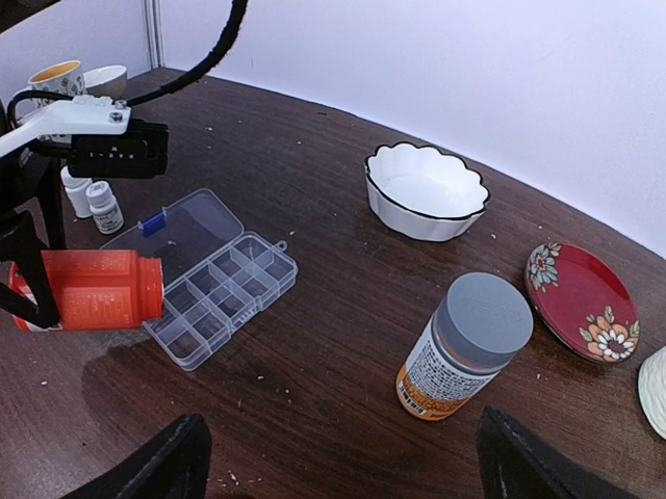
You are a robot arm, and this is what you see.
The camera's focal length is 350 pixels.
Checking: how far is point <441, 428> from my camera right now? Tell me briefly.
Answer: Along the camera's viewing axis, point <441, 428> is 8.8 in out.
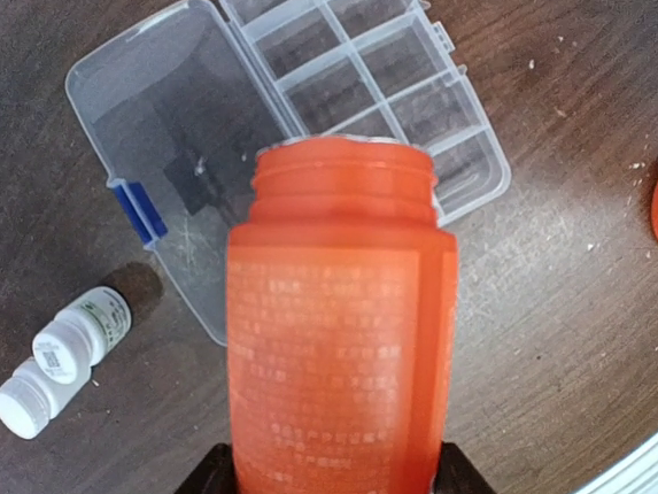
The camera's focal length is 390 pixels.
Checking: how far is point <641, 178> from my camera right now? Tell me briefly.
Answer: Along the camera's viewing axis, point <641, 178> is 5.9 in out.
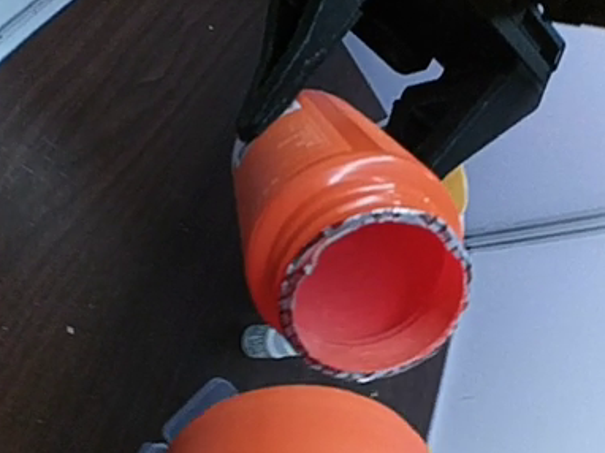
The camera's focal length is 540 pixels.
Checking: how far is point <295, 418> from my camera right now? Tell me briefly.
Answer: Along the camera's viewing axis, point <295, 418> is 2.9 in out.
